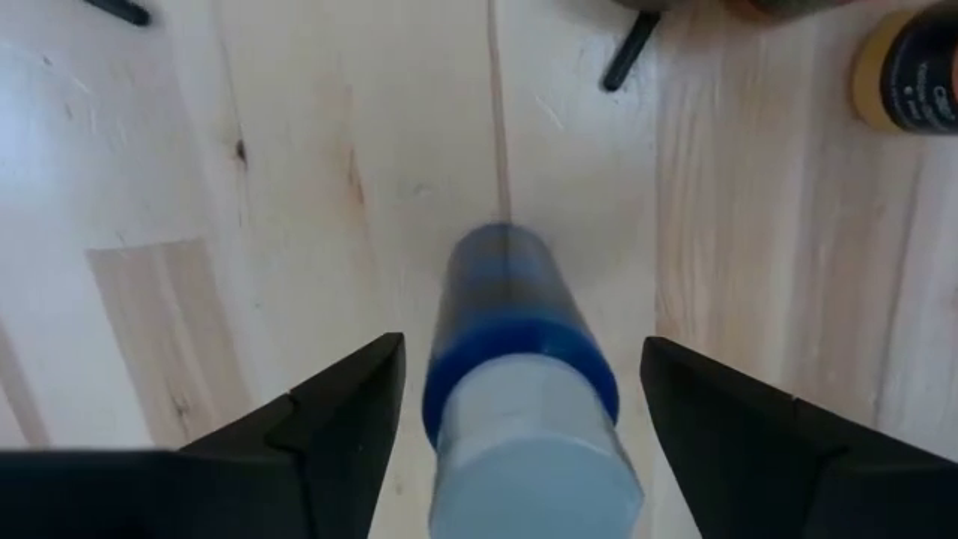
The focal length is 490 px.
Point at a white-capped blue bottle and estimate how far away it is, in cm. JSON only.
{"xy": [536, 479], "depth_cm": 5.6}
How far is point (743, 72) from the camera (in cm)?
13.5
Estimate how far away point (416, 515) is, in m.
0.18
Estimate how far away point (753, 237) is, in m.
0.15
